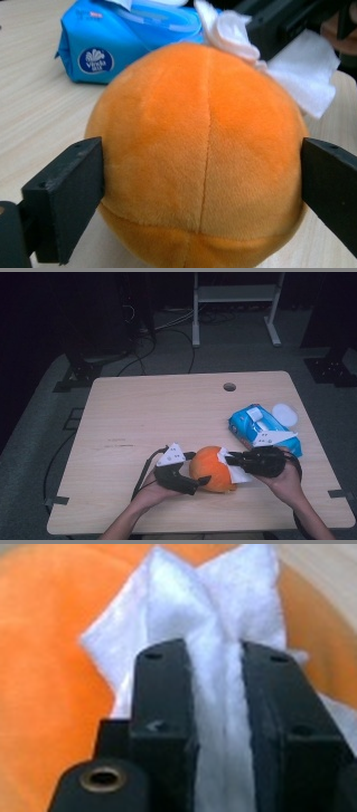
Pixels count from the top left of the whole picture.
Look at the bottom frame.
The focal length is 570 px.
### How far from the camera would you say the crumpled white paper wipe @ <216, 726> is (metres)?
about 0.089 metres

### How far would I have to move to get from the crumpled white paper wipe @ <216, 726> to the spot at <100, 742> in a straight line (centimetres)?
about 1.8 centimetres

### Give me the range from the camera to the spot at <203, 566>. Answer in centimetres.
about 12.9 centimetres

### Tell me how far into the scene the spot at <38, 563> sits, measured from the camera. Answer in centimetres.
about 13.9 centimetres

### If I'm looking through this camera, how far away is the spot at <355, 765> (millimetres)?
about 71 millimetres

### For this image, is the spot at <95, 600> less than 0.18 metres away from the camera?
yep

